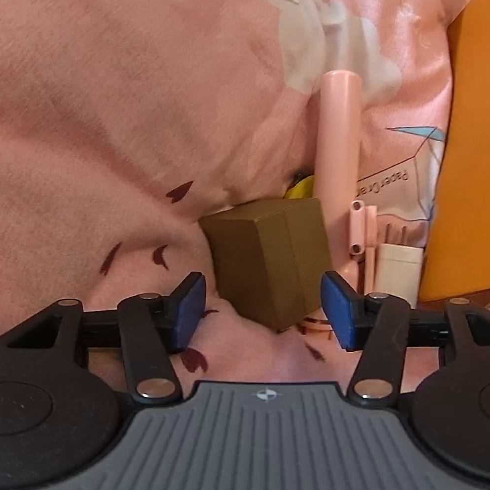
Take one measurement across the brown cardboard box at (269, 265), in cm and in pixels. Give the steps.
True size ≈ 6.2 cm
Edges: (216, 279), (328, 250)
Size in the image = √((328 − 216)² + (279 − 250)²) = 116 px
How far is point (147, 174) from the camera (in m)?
0.166
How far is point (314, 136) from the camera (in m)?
0.243
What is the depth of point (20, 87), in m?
0.103
